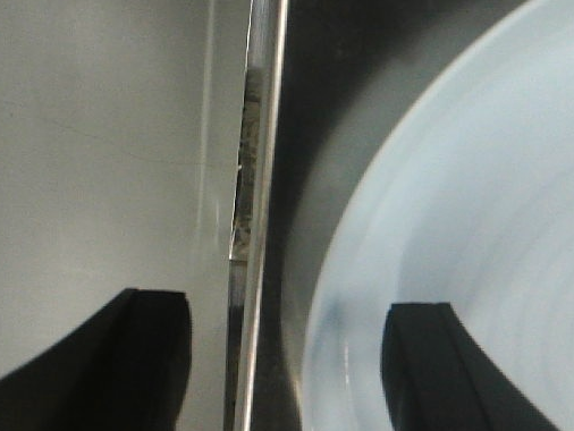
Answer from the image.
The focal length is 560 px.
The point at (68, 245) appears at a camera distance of 85.7 centimeters.
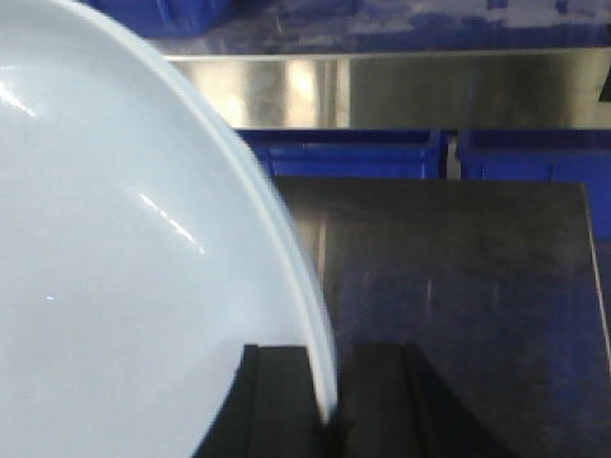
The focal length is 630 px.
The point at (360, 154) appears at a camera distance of 92.7 centimeters.
